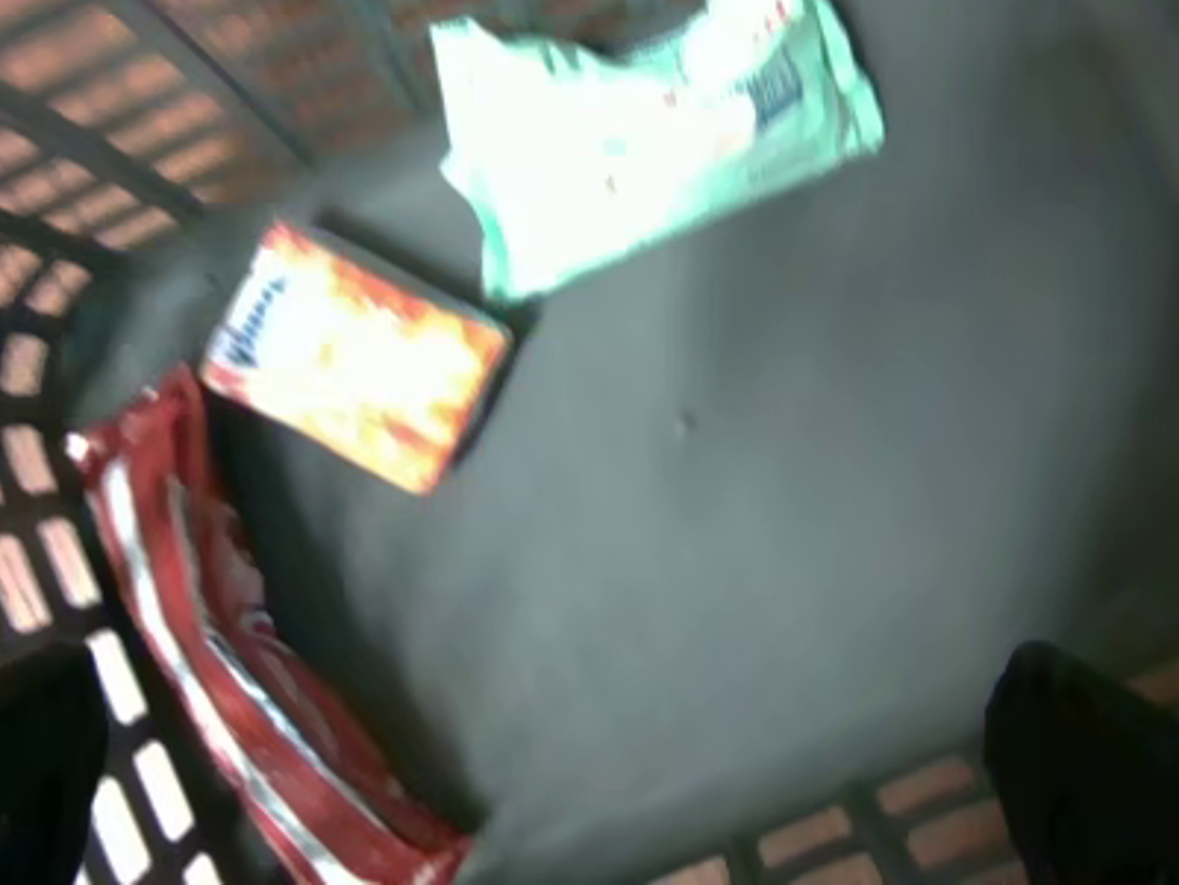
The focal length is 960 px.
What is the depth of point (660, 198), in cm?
26.6
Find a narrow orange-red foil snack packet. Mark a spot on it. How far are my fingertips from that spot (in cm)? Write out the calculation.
Where the fingertips would meet: pixel (529, 695), depth: about 9.5 cm
Narrow orange-red foil snack packet: pixel (345, 354), depth: about 27.0 cm
Forward = object depth - fingertip depth = 27.0 - 9.5 = 17.5 cm
Right of the fingertips: about -5.4 cm
Down from the fingertips: about -3.5 cm
Distance = sqrt(forward^2 + right^2 + down^2) = sqrt(17.5^2 + (-5.4)^2 + (-3.5)^2) = 18.6 cm
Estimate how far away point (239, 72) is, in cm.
21.8
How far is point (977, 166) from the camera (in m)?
0.288
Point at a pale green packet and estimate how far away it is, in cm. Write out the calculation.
Pixel: (607, 148)
Edge pixels: (447, 176), (835, 16)
Size in the image = sqrt((835 - 447)^2 + (176 - 16)^2) = 420 px
Physical size: about 11.5 cm
Distance from the camera = focal length * physical size / size in the image = 960 * 11.5 / 420 = 26.3 cm
